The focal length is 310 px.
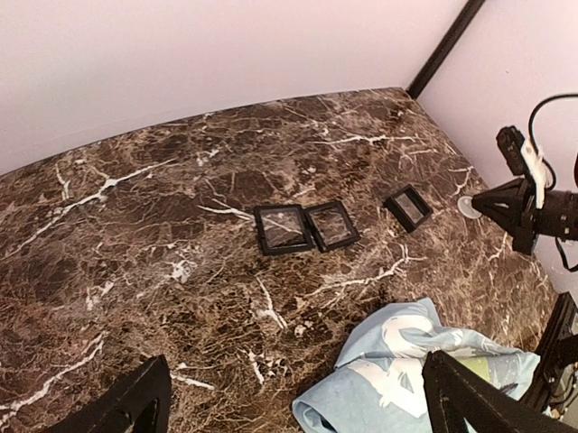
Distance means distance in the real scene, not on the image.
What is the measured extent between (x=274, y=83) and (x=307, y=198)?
0.773 feet

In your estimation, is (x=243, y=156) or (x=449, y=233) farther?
(x=449, y=233)

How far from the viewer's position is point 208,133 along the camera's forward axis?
0.478 meters

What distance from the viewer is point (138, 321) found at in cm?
30.7

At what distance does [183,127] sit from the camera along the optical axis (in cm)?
47.1

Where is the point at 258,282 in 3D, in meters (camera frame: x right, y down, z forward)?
(-0.031, 0.084, 0.374)

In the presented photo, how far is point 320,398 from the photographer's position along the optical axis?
289 millimetres

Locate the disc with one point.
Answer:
(467, 207)

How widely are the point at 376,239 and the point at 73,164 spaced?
47.0 cm

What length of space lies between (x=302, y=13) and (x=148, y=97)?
0.276m

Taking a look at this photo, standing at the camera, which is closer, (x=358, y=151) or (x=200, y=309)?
(x=200, y=309)

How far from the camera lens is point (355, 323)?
0.380 metres

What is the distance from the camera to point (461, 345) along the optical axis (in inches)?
12.62

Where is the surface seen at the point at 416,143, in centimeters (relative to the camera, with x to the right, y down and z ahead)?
(29.7, -15.8, 64.0)

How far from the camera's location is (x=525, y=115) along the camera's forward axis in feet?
1.862

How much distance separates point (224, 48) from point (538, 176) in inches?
17.82

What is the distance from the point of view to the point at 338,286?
40.2 cm

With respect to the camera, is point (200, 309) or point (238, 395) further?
point (200, 309)
